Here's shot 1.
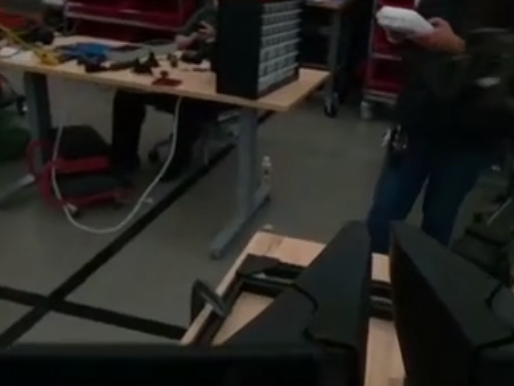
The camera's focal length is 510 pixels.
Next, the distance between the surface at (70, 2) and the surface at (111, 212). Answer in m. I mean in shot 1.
3.21 m
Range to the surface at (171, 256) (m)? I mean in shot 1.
2.57 m
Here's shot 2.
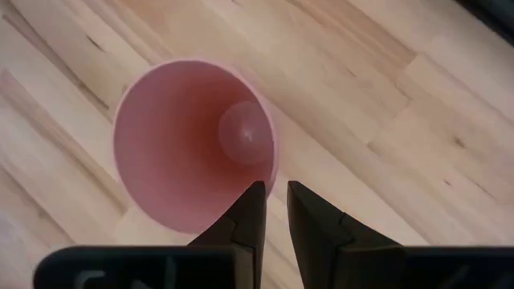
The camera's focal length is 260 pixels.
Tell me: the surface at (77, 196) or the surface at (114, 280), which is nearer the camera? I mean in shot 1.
the surface at (114, 280)
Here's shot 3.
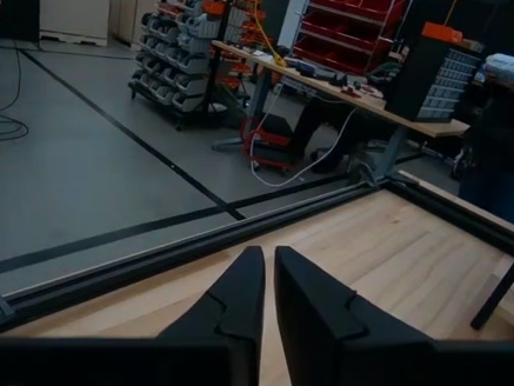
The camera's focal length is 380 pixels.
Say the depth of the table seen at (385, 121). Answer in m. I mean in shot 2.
0.19 m
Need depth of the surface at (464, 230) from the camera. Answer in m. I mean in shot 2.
0.19 m
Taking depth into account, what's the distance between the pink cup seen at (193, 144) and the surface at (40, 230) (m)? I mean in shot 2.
0.25 m
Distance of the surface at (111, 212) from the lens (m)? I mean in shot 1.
2.94 m
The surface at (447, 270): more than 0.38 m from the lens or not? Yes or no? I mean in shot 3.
yes
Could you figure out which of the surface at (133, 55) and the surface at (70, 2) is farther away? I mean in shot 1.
the surface at (70, 2)
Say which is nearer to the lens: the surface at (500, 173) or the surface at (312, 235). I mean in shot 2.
the surface at (312, 235)
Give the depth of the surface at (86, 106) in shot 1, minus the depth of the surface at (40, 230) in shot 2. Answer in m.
3.30 m
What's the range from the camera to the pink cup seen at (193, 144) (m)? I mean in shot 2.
0.18 m
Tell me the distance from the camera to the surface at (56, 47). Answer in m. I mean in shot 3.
4.78 m
